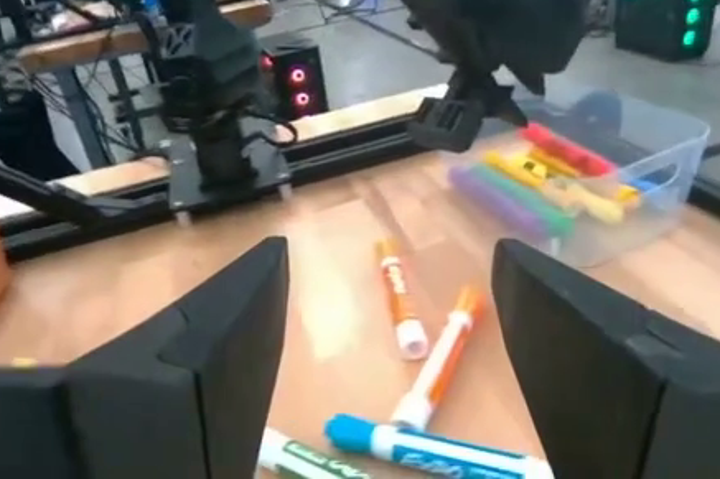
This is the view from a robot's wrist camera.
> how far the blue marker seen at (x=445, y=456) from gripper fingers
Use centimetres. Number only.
21.3
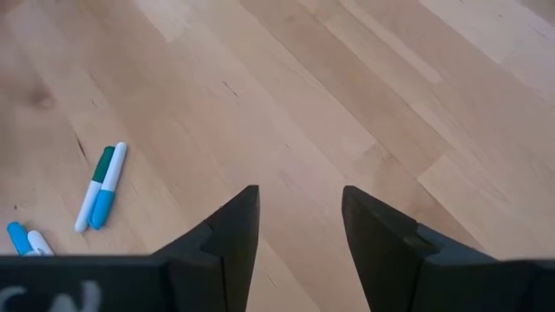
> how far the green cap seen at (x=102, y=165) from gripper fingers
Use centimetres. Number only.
25.5
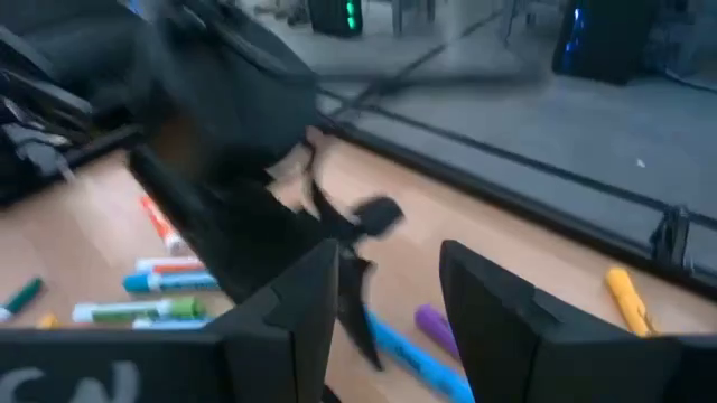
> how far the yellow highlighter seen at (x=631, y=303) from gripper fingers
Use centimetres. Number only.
32.0
